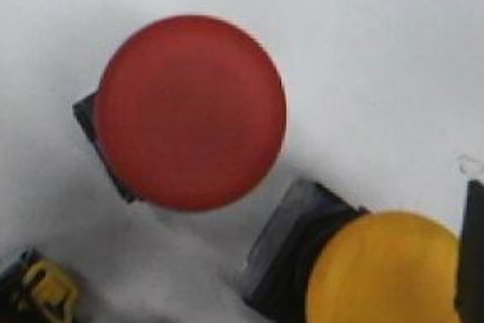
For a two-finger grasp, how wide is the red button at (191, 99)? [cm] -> 3.8
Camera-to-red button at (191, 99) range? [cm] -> 16.1
